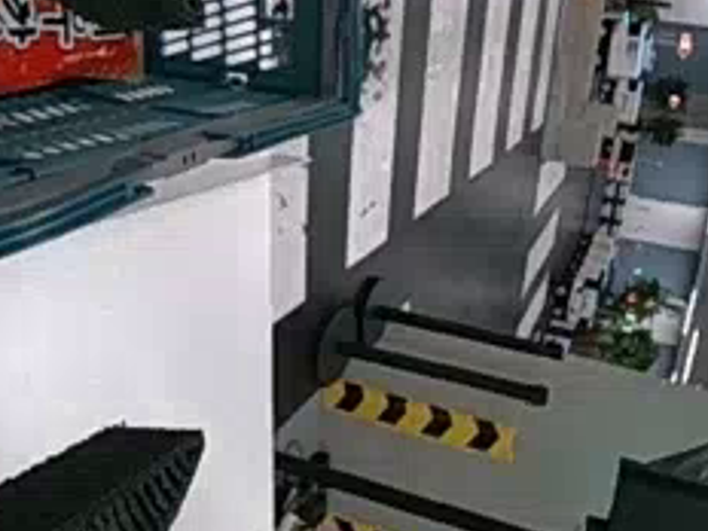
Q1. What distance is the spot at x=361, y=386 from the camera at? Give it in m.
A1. Estimated at 2.757 m.

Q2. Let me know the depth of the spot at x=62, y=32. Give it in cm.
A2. Roughly 36.0 cm.

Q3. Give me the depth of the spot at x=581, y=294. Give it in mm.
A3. 9845 mm, roughly.

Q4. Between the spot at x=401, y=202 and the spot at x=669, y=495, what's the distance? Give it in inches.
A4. Around 73.2 in, point to point.

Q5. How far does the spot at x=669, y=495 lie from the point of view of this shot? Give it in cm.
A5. Its depth is about 158.8 cm.

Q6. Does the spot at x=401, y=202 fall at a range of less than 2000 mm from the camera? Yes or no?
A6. No

